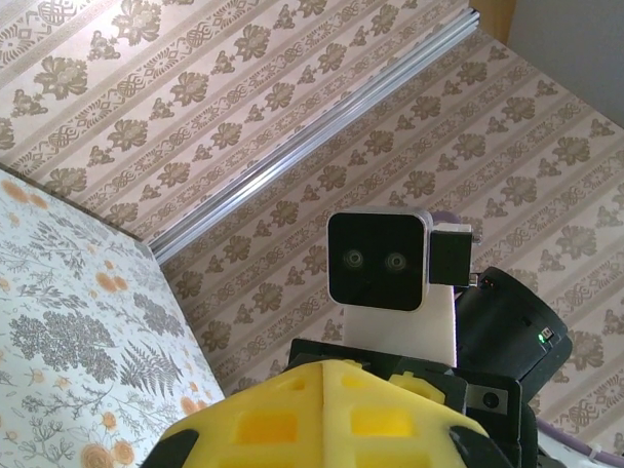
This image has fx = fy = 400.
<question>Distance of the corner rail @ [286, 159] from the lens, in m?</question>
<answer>0.947 meters</answer>
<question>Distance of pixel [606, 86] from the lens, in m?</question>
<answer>1.873 meters</answer>
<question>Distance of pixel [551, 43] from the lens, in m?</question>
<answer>2.037 meters</answer>
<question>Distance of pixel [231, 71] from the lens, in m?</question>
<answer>0.725 meters</answer>
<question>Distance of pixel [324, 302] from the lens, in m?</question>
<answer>0.816 meters</answer>
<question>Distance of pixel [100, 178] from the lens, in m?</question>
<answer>0.732 meters</answer>
